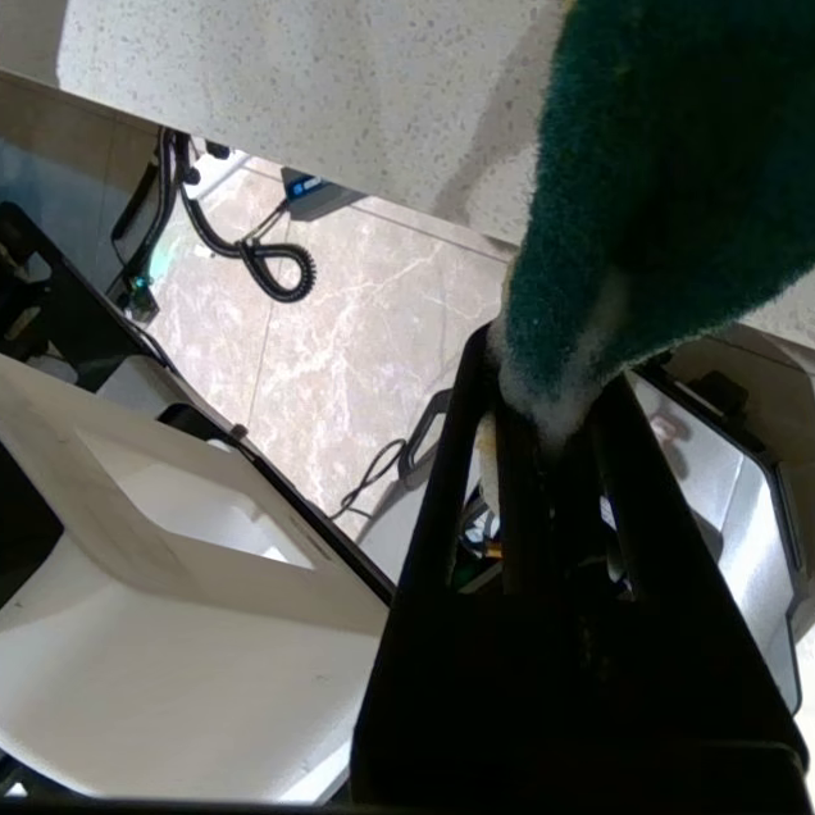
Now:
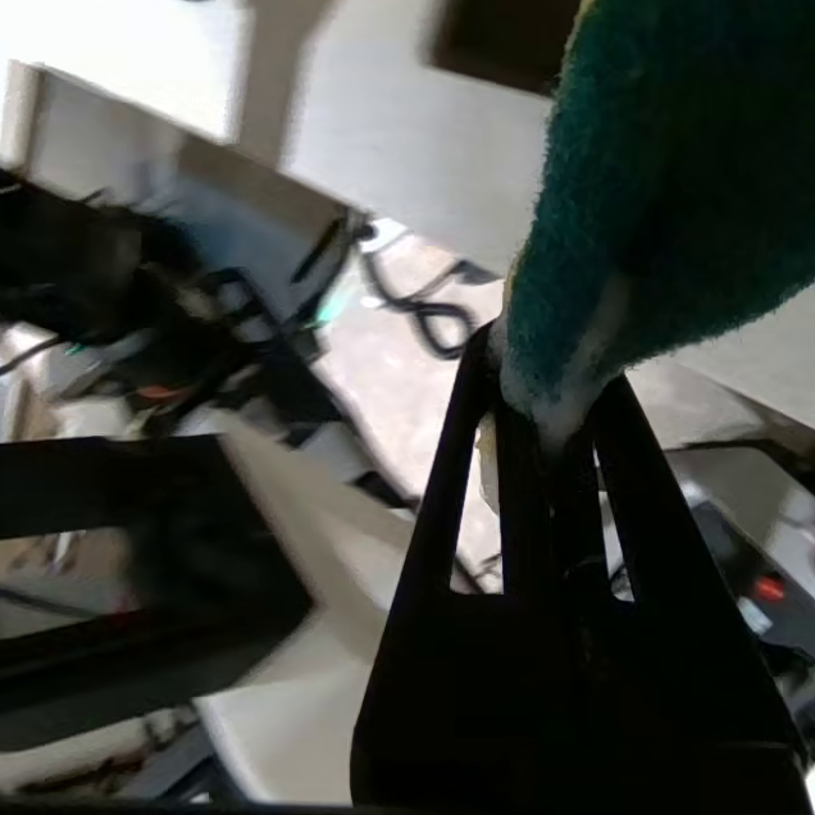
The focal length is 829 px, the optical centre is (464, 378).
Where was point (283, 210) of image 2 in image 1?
[94, 162]
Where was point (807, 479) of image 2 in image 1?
[653, 375]
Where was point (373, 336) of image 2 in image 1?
[208, 286]
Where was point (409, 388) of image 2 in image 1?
[253, 337]
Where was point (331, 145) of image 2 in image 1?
[90, 43]
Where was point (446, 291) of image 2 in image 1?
[279, 230]
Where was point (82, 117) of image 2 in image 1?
out of view
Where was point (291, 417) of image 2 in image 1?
[82, 356]
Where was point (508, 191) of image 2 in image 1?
[284, 68]
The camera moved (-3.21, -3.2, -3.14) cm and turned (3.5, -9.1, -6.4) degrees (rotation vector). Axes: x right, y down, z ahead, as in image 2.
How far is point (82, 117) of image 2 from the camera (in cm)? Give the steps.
Same point in image 1: out of view, so can't triangulate
Depth by eye ≈ 241.2 cm
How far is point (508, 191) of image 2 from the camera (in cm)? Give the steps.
Same point in image 1: (284, 68)
Lens distortion: small
With the camera's turn undone = (284, 68) rotated by (-3.5, 9.1, 6.4) degrees = (452, 119)
Parallax in y = 119 - 191 = -72 px
Pixels from centre = 119 - 378 = -259 px
Depth = (focal length · move down - pixels from centre · move ahead) / parallax = (829 · (-3.2) - (-259) · (-3.14)) / (-72) = (-2652.8 - 813.26) / (-72) = -3466.06 / (-72) = 48.1 cm
